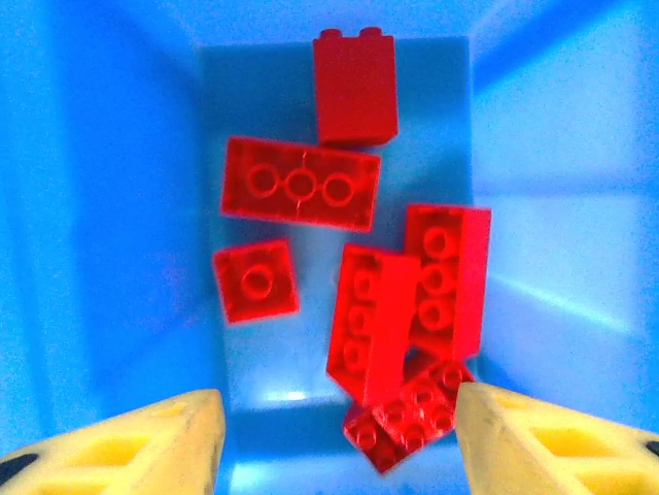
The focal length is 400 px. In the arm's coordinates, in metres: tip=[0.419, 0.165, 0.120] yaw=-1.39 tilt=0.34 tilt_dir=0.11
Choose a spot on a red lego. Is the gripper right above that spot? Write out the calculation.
Red lego: pixel (353, 67)
Going straight down, the gripper lands at: (332, 306)
Error right in the image ≈ 0.010 m
Error up in the image ≈ 0.100 m
Image right, in the arm's axes = (cos(yaw), sin(yaw)) = (cos(-1.39), sin(-1.39)) = (0.180, -0.984)
Image up, in the arm's axes = (-sin(yaw), cos(yaw)) = (0.984, 0.180)
Move = error right · image right + error up · image up = 0.010 · (0.180, -0.984) + 0.100 · (0.984, 0.180) = (0.100, 0.008) m
Target = tip + move = (0.419, 0.165) + (0.100, 0.008) = (0.519, 0.173) m
Length of the move = √(0.100² + 0.008²) = 0.100 m
Lined up (within 0.02 m)? 0.100 ≥ 0.02, so no
